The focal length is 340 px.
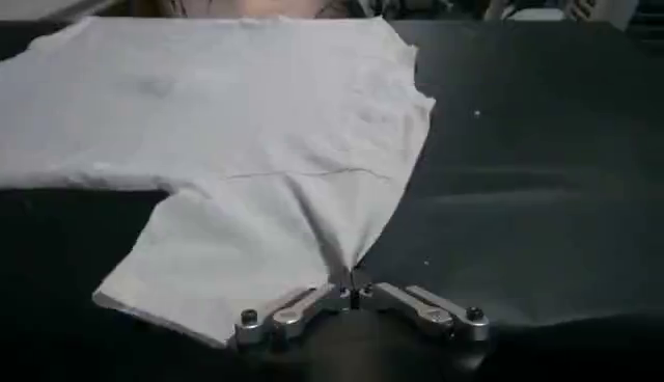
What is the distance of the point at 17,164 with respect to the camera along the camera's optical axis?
334 millimetres

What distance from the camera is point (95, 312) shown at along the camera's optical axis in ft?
0.727

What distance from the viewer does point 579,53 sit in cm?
52.9

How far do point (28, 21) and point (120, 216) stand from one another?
0.665 metres

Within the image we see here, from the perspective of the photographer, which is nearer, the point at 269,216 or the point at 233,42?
the point at 269,216

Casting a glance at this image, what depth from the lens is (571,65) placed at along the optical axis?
0.494m

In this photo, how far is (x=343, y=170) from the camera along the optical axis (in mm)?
314

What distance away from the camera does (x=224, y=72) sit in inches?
18.76

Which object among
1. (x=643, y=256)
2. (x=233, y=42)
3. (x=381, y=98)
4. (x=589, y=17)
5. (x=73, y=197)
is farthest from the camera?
(x=589, y=17)

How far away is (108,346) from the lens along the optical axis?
205mm

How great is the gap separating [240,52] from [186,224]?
1.221ft

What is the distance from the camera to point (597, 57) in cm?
51.2

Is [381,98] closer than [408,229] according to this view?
No

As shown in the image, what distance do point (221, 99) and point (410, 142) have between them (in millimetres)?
241

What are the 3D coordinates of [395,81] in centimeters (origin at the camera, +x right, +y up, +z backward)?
(8.2, 15.2, -44.9)

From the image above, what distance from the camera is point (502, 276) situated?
0.233m

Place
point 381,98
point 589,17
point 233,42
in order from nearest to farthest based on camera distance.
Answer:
1. point 381,98
2. point 233,42
3. point 589,17

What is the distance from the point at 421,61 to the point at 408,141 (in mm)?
225

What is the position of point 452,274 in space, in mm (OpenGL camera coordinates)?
(82, -55, -235)

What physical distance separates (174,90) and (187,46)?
6.05 inches

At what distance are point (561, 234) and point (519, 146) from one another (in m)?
0.118

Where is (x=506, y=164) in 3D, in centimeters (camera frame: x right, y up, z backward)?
(16.8, 3.1, -32.8)

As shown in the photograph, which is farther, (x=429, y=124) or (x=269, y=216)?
(x=429, y=124)
